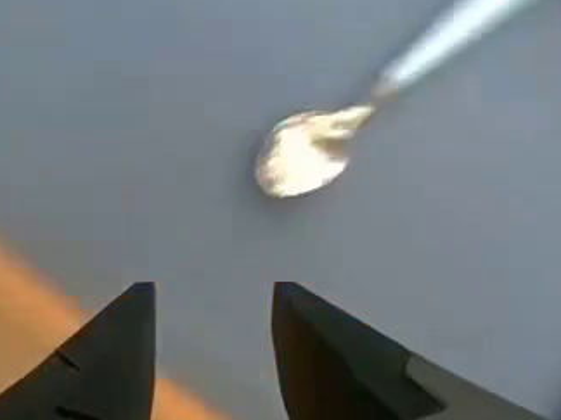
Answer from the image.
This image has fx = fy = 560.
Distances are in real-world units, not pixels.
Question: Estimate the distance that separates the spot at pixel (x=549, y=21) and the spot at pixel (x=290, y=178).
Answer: about 5.5 inches

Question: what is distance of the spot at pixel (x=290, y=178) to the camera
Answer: about 9.4 inches

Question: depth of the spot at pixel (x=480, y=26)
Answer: about 10.4 inches

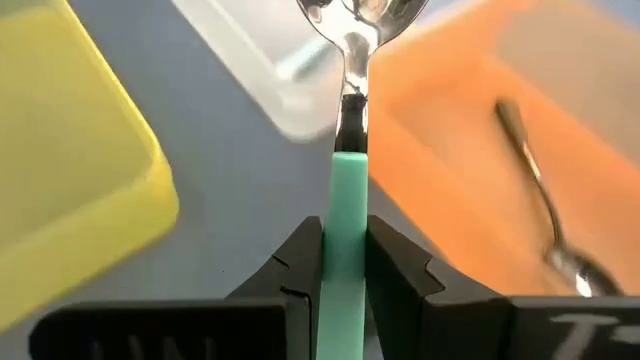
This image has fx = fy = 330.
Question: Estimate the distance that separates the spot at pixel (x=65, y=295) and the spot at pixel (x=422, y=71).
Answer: about 10.1 inches

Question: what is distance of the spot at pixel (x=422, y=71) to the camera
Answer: about 9.0 inches

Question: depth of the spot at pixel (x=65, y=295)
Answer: about 6.8 inches

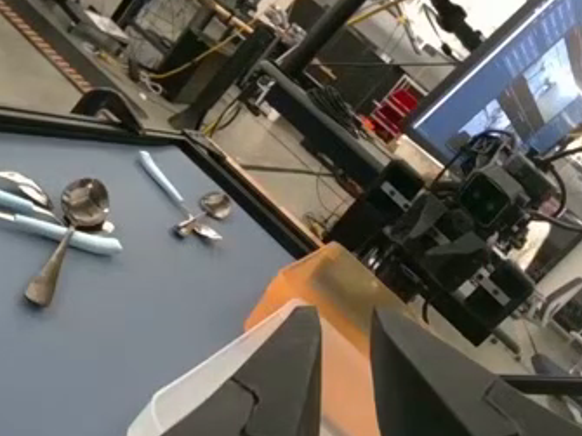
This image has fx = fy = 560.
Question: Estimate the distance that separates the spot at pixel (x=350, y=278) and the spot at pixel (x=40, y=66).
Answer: about 109.8 inches

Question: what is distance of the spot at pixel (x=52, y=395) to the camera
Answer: about 12.1 inches

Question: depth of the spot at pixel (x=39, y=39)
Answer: about 120.1 inches

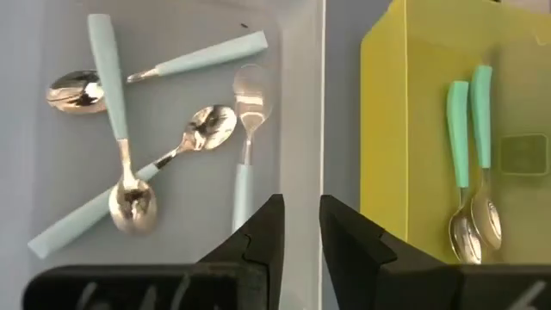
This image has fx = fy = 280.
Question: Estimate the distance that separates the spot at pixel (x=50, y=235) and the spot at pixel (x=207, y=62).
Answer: about 6.2 inches

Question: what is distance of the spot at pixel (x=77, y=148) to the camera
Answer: about 7.5 inches

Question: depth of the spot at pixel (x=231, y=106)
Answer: about 8.8 inches

